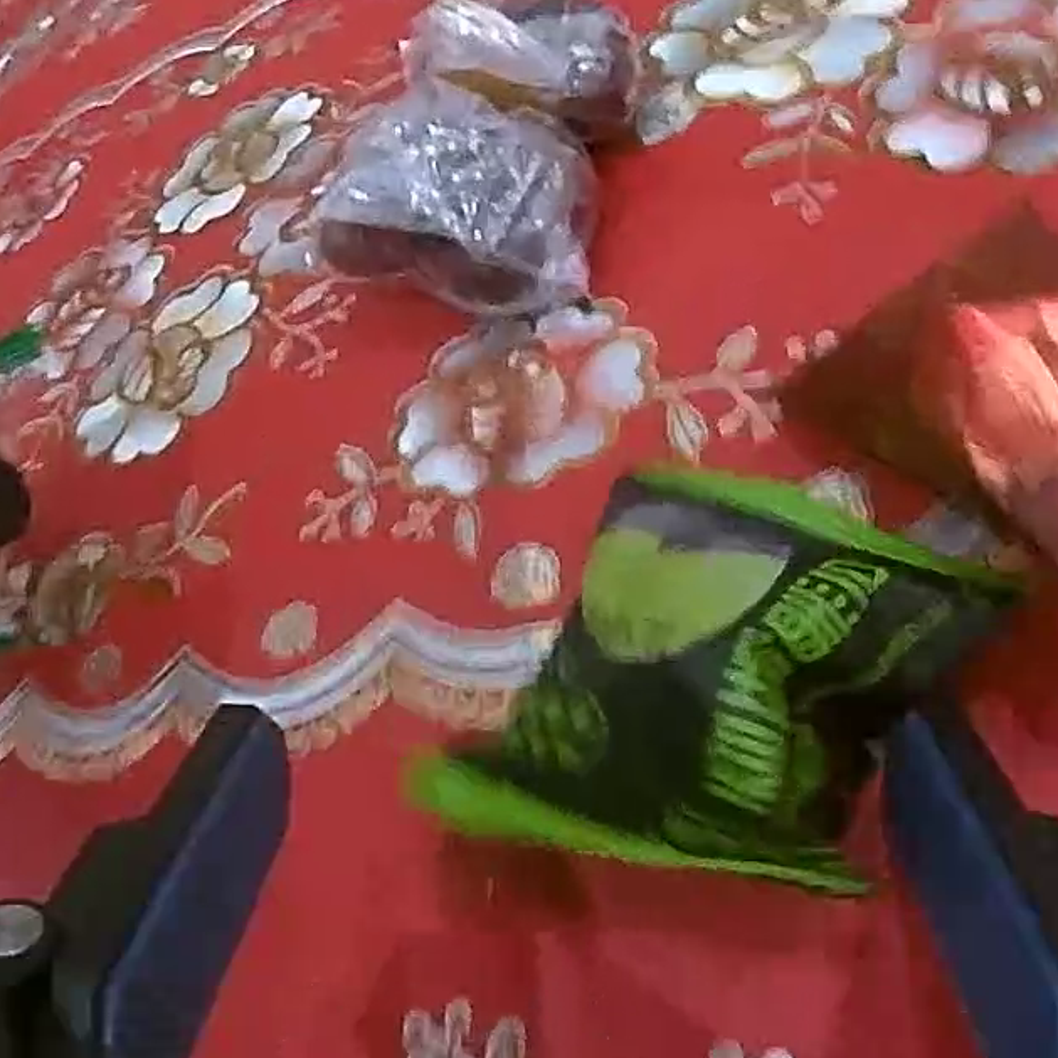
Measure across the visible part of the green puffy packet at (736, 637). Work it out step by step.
True size ~ 4.8 cm
Opposite edges: (624, 858), (809, 495)
Apparent size = sqrt((809 - 624)**2 + (858 - 495)**2) = 407 px
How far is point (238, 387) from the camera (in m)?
0.223
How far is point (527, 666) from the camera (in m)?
0.156
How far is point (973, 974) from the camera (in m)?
0.083
